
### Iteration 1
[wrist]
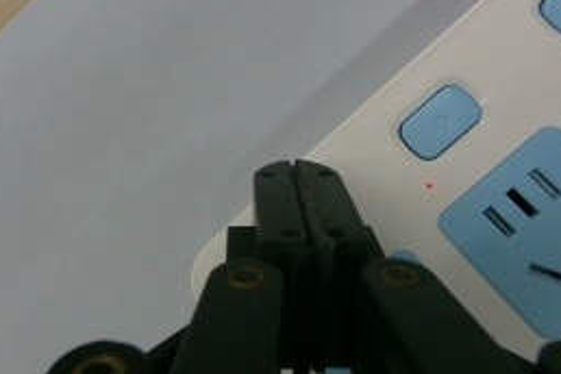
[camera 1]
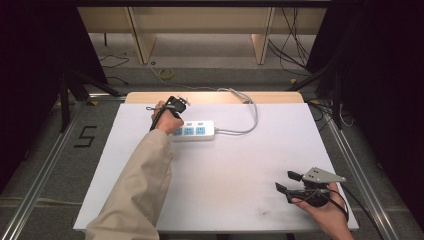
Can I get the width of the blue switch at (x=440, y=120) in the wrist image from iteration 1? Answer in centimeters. Maybe 1.2cm.
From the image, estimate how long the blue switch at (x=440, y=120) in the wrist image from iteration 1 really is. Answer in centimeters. 1.9cm end to end.

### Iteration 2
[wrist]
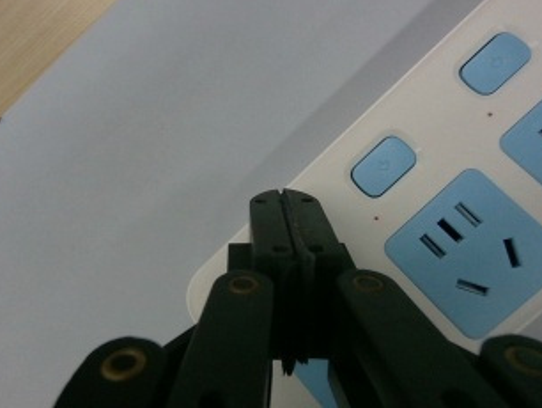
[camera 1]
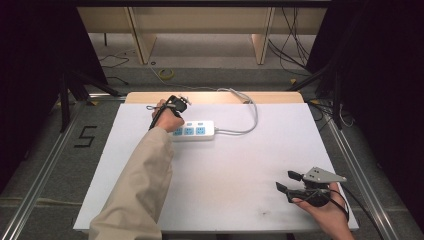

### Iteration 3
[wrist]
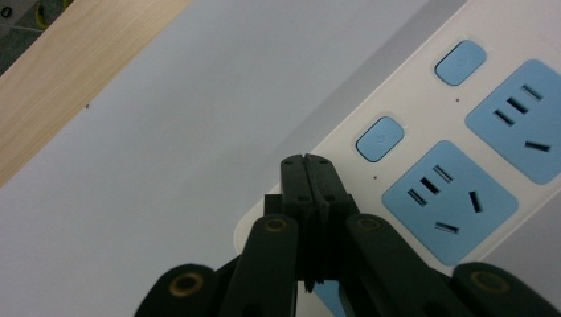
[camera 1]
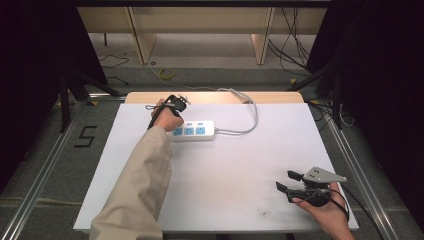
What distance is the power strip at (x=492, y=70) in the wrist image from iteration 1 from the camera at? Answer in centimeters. That's 10.9cm.
